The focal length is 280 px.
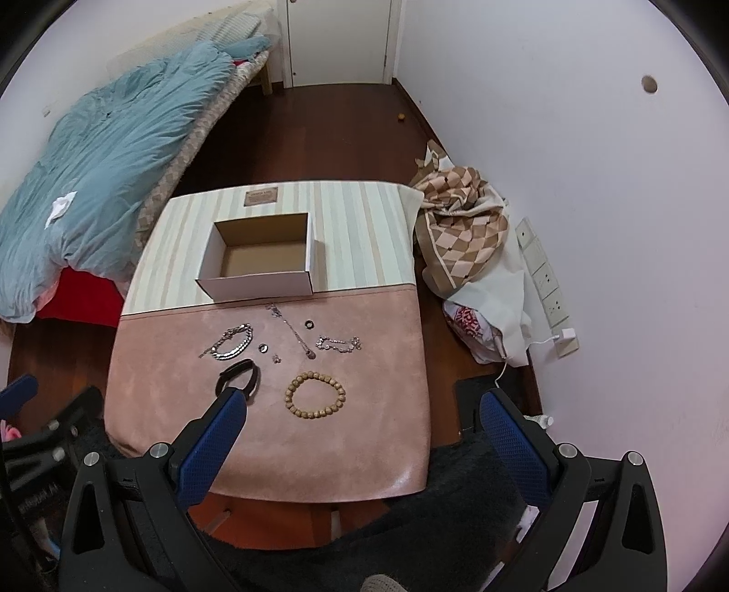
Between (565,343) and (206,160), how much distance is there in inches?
74.94

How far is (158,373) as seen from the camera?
373 mm

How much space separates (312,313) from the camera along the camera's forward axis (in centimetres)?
43.7

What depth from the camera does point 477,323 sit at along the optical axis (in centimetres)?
73.2

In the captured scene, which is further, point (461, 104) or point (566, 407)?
point (461, 104)

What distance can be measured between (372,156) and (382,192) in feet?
3.124

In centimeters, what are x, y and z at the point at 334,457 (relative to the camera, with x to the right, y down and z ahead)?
(-3.8, 20.3, 34.6)

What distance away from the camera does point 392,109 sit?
1.638 m

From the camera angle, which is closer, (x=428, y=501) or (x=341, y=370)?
(x=428, y=501)

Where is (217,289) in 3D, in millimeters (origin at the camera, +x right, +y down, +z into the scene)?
(-232, -31, 407)

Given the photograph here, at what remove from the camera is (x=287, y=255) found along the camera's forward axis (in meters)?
0.481

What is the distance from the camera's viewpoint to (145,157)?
48.7 cm

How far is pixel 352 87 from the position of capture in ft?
5.962

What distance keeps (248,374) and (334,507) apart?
0.548 meters

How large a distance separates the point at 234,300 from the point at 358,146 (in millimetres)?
1305

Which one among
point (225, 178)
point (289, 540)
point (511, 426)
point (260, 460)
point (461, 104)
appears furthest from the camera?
point (225, 178)

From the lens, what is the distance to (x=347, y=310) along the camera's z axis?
44.3 centimetres
